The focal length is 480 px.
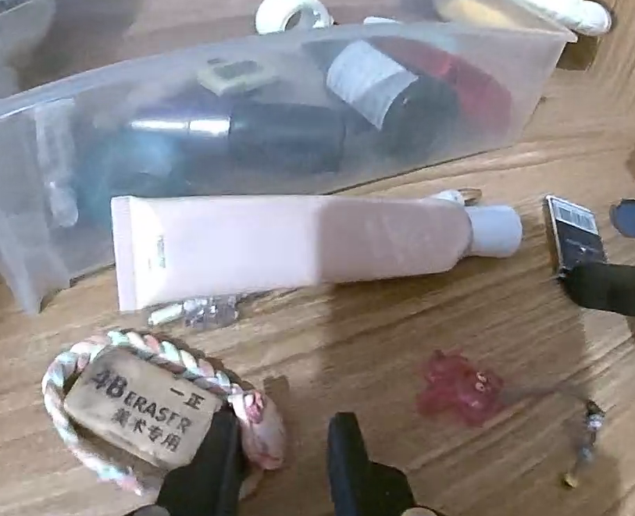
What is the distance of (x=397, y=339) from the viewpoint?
6.03 inches

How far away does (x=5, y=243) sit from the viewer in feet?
0.380

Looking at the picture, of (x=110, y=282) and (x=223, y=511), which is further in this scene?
(x=110, y=282)

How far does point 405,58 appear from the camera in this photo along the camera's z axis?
154 mm

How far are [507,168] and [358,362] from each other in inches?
5.67

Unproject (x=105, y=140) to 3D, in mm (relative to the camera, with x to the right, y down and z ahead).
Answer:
(-55, -32, 115)

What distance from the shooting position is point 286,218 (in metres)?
0.146

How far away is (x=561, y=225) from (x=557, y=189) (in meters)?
0.042

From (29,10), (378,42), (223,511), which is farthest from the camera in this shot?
(29,10)

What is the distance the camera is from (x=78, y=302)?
14.5cm

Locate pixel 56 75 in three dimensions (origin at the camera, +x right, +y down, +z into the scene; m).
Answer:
(-0.143, -0.107, 0.227)

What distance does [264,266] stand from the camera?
141 millimetres

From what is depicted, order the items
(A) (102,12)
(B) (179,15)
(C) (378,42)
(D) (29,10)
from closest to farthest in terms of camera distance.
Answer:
(C) (378,42) < (D) (29,10) < (A) (102,12) < (B) (179,15)

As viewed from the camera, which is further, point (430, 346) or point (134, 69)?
point (430, 346)

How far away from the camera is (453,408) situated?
13.8cm

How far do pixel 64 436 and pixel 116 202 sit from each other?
0.068 meters

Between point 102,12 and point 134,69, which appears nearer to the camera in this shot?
point 134,69

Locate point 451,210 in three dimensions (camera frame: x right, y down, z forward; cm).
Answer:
(4.8, -1.8, 16.8)

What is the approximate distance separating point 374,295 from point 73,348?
0.099m

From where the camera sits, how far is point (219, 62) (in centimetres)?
11.8

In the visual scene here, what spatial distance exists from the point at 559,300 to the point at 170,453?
0.153m

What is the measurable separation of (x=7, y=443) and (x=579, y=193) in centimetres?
27.4

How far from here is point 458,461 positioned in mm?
127
